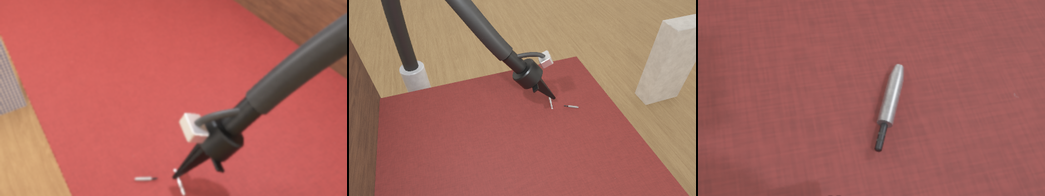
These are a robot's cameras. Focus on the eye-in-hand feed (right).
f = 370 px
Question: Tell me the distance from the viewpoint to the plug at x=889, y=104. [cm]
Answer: 17.5 centimeters

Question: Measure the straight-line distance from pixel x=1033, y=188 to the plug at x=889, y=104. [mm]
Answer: 76 millimeters

